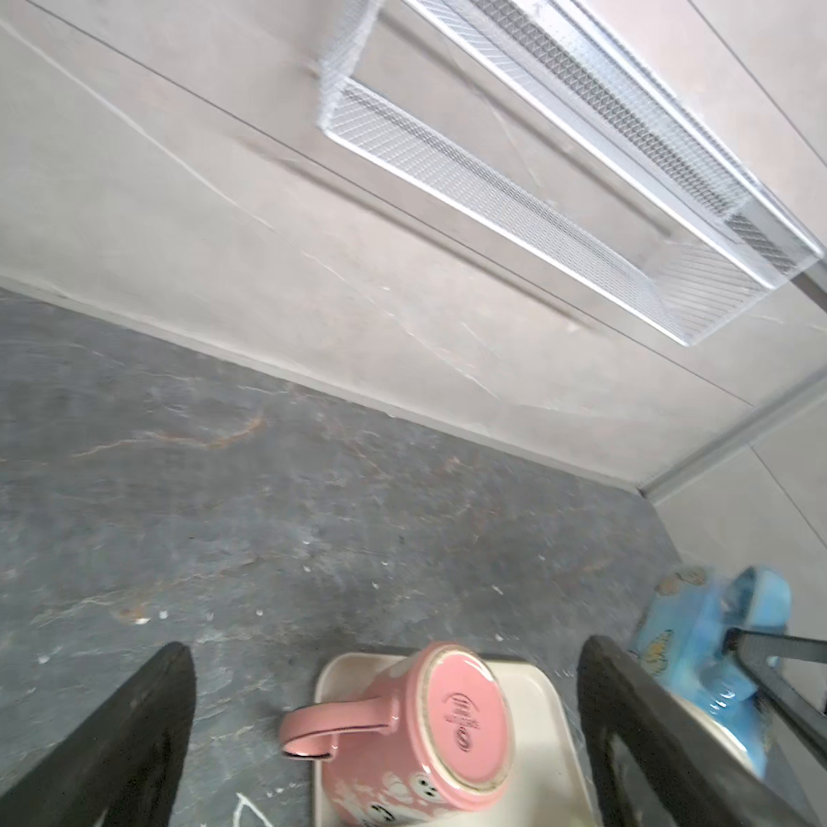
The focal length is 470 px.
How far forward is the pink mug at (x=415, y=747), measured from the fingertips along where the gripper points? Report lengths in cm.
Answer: 9.6
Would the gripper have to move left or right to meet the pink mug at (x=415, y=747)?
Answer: right
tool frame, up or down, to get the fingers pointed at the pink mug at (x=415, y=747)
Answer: down
